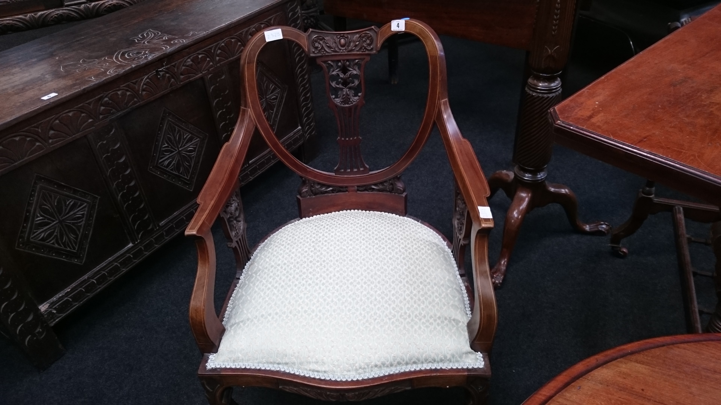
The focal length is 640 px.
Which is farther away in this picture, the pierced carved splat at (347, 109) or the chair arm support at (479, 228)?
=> The pierced carved splat.
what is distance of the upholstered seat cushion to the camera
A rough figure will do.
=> About 1.3 metres.
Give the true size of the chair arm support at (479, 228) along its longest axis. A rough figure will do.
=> About 0.5 metres.
